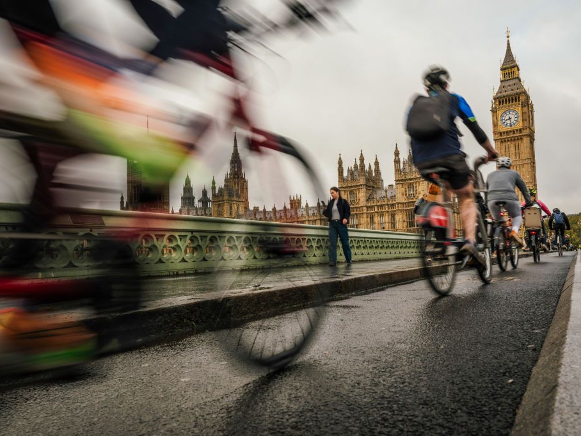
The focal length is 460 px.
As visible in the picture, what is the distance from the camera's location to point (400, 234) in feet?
66.8

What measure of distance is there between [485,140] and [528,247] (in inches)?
358

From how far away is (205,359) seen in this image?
7.87 ft

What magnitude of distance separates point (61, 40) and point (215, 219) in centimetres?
108

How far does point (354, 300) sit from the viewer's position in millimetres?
4600

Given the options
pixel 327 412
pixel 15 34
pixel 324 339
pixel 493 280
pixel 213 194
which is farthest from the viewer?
pixel 493 280

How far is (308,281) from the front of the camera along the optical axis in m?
2.22

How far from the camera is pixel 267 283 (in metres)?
2.38

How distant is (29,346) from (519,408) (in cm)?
146

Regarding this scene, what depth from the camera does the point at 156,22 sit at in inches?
64.2

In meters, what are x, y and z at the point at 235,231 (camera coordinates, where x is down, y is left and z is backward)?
(0.06, 0.26, -2.18)

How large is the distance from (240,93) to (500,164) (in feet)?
19.8

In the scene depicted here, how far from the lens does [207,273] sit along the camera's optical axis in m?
2.16

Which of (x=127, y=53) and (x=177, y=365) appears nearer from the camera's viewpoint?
(x=127, y=53)

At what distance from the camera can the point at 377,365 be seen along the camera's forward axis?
2132 mm

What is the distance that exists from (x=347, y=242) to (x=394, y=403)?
851cm

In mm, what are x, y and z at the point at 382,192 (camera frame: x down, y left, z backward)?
(-4385, -15862, -79196)

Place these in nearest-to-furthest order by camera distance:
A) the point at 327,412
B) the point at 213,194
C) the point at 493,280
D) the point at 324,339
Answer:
1. the point at 327,412
2. the point at 213,194
3. the point at 324,339
4. the point at 493,280

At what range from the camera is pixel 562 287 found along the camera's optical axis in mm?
4821

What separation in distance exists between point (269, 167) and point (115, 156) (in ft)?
2.90

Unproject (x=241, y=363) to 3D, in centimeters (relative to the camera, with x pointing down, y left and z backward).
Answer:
(65, 22, -210)

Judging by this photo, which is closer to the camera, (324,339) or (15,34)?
(15,34)

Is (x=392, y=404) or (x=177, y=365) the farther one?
(x=177, y=365)
